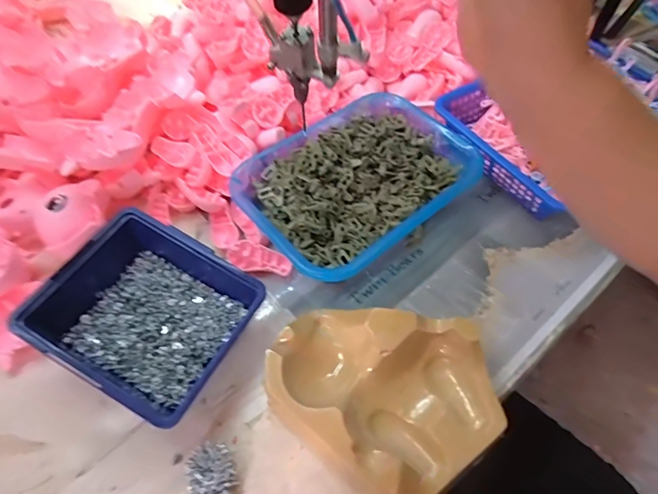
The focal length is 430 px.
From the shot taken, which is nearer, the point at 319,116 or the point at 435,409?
the point at 435,409

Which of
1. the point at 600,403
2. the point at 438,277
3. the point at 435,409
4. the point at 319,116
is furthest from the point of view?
the point at 600,403

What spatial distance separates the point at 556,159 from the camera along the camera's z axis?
0.225 metres

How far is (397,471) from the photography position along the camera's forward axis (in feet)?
1.035

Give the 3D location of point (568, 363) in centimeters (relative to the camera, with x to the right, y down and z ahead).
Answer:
(64.2, 31.2, 113.4)

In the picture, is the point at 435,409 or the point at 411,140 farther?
the point at 411,140

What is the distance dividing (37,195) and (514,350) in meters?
0.519

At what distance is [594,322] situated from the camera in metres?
1.166

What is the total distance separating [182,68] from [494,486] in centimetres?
62.5

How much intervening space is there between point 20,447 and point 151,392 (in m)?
0.116

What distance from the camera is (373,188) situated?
19.48 inches

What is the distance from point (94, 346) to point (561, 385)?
3.671ft

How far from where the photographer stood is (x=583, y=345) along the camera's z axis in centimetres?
114.9

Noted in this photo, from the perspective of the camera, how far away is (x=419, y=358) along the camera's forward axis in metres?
0.388

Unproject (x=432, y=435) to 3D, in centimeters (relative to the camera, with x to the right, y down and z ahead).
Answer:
(8.6, 15.7, 35.3)

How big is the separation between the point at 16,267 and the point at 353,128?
1.230 feet

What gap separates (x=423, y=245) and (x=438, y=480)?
239 mm

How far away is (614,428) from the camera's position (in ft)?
3.376

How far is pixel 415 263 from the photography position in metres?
0.471

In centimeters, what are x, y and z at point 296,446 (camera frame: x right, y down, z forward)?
(-2.8, 17.3, 37.1)

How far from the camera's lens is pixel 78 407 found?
0.389 m

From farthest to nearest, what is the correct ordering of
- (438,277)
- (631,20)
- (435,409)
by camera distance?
(631,20), (438,277), (435,409)

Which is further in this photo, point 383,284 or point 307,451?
point 383,284
